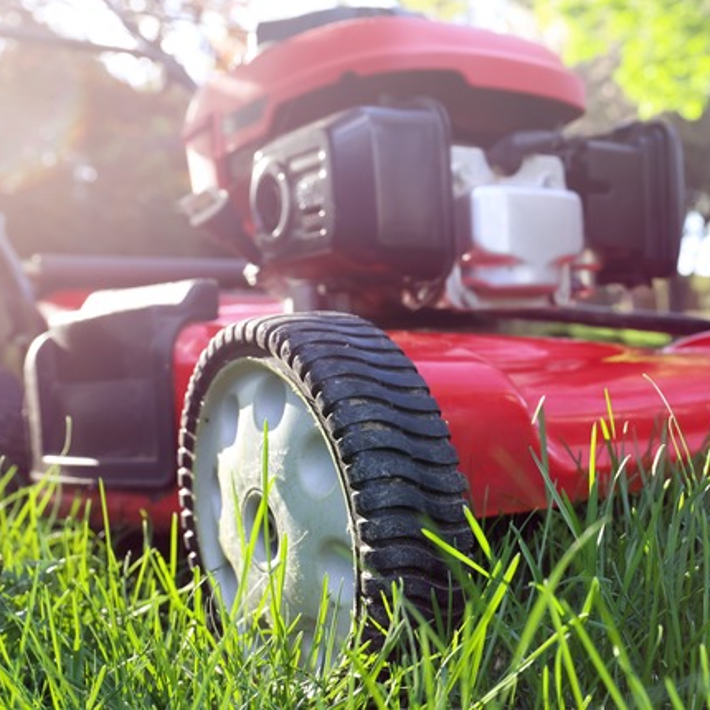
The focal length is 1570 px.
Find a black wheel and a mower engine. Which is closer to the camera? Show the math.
Black wheel: pixel (317, 479), depth ≈ 84.7 cm
Mower engine: pixel (423, 172), depth ≈ 106.9 cm
Comparison: 84.7 < 106.9
Answer: black wheel
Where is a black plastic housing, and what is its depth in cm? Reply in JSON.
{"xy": [357, 198], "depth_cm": 106.7}
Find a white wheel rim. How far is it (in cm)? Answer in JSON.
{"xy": [273, 507], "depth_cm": 86.7}
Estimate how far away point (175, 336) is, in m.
1.047
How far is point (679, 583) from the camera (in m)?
0.758
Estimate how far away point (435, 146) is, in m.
1.068
